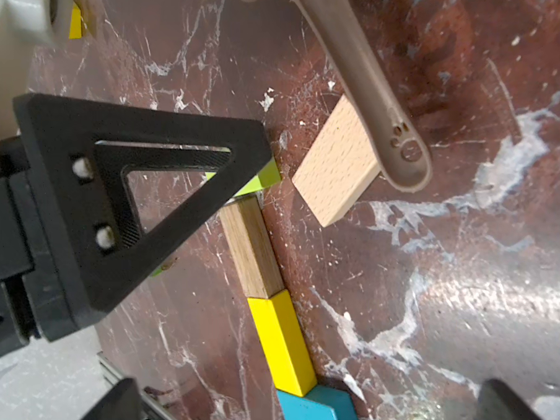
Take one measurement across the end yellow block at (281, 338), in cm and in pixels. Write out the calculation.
Real span ≈ 6.1 cm
Opposite edges: (269, 298), (300, 396)
Span in pixels = √((300 − 269)² + (396 − 298)²) = 103 px
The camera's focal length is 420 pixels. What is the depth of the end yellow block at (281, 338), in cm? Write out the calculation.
Depth = focal length × real span ÷ span in pixels = 420 × 6.1 ÷ 103 = 24.9 cm
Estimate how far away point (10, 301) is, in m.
0.119
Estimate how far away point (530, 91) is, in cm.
13.6
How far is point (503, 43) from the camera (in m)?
0.138
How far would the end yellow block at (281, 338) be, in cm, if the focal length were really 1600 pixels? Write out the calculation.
Depth = focal length × real span ÷ span in pixels = 1600 × 6.1 ÷ 103 = 94.8 cm
